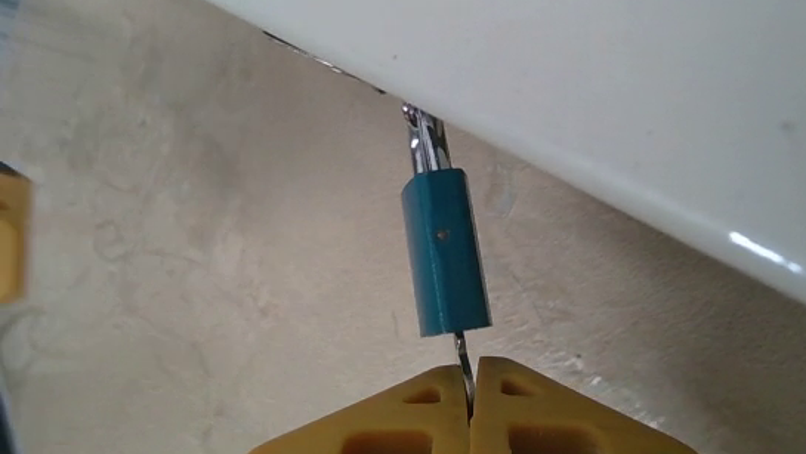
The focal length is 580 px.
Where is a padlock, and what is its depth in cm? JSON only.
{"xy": [447, 252], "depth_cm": 8.5}
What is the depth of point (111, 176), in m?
0.309
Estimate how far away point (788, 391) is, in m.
0.102
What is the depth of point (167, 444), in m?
0.226
